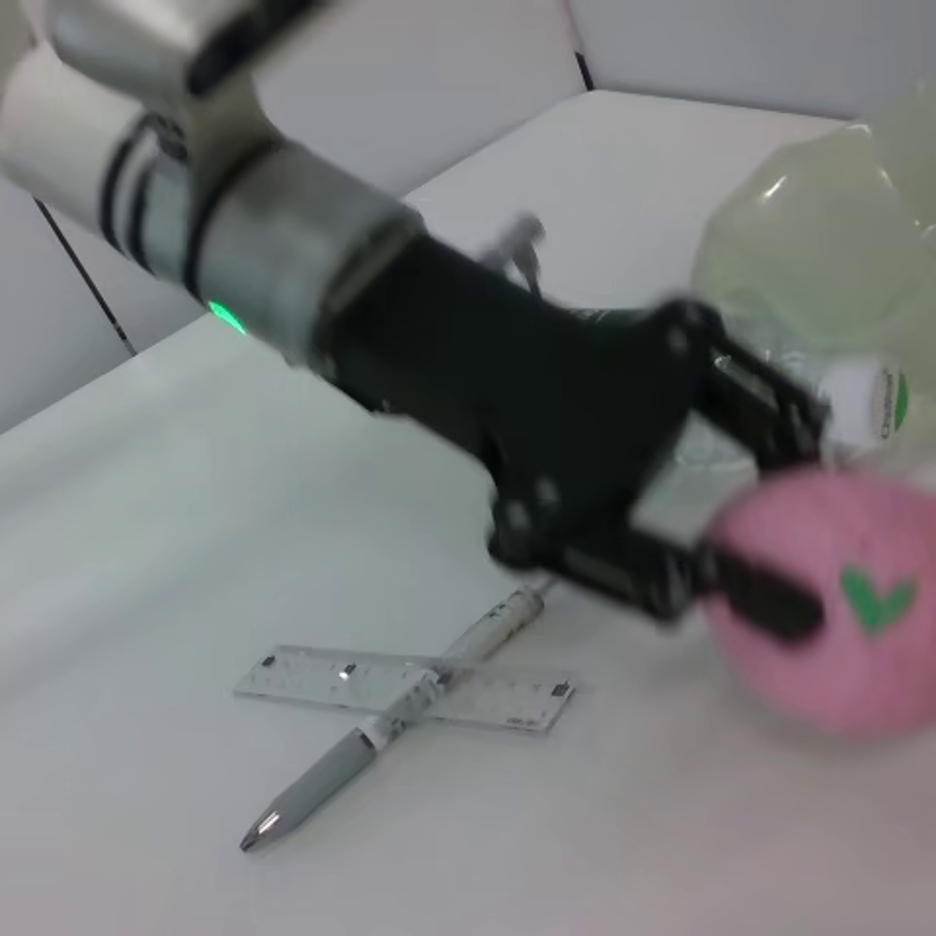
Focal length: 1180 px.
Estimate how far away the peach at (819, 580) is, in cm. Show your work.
Physical size ≈ 6.4 cm
Endpoints: (819, 470), (819, 724)
Size in pixels = 724 - 470 = 254 px
Depth = focal length · physical size / size in pixels = 1180 · 6.4 / 254 = 29.7 cm
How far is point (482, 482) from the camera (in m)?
0.525
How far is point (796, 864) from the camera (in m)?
0.310
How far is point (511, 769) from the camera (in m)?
0.379
